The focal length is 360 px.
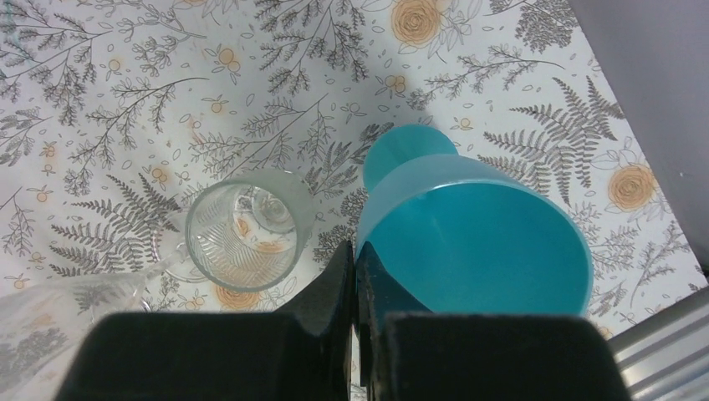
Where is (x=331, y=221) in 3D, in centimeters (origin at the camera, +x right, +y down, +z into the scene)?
(-2.3, 1.5, 32.1)

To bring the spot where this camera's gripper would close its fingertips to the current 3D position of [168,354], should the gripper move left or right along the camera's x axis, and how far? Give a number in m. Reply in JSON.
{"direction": "left", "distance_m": 0.016}

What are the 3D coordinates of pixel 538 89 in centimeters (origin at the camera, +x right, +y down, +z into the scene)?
(15.2, -9.6, 30.1)

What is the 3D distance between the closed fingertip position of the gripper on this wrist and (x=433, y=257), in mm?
58

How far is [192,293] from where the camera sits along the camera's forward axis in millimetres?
332

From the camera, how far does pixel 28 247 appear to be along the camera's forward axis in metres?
0.32

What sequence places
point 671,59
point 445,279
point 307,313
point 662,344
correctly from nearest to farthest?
point 307,313
point 445,279
point 671,59
point 662,344

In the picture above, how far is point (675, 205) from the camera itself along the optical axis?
32.1cm

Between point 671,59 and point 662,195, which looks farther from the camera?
point 662,195

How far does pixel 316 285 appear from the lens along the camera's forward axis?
9.7 centimetres

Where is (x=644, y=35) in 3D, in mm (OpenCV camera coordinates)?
(220, -130, 275)

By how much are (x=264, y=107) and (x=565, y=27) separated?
25.6 cm

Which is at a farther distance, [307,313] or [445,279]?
[445,279]

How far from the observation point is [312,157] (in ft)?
1.02

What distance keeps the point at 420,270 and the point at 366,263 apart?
76 millimetres

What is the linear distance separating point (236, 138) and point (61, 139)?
0.15 meters

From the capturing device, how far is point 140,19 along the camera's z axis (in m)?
0.29

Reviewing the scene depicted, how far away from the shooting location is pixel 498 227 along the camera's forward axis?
174 mm

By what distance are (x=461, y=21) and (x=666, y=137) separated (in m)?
0.20

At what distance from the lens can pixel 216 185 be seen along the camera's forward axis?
0.660 feet

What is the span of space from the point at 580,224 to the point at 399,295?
30.0cm

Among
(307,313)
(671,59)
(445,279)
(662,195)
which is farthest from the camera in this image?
(662,195)

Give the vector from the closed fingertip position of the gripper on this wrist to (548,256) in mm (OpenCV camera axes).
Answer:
(81, 3, 2)

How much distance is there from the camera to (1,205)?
1.038 ft

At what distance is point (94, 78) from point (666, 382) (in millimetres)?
595

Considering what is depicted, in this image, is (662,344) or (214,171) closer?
(214,171)

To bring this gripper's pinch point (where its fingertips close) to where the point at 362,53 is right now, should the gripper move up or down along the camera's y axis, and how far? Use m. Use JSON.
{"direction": "up", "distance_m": 0.142}
